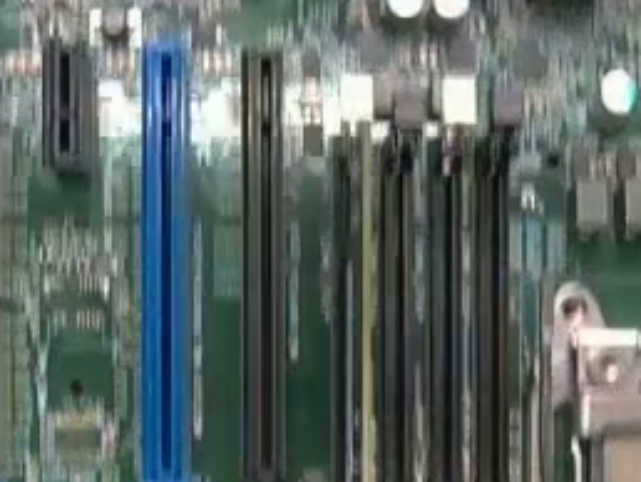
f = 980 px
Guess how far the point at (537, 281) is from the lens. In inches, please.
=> 8.4 in.
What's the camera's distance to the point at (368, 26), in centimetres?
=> Close to 22.1 cm.
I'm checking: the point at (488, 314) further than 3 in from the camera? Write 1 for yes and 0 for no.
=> 1
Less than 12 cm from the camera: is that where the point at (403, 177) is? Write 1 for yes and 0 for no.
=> 0
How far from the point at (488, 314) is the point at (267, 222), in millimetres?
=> Looks like 51 mm.
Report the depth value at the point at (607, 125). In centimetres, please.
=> 22.0 cm or so.
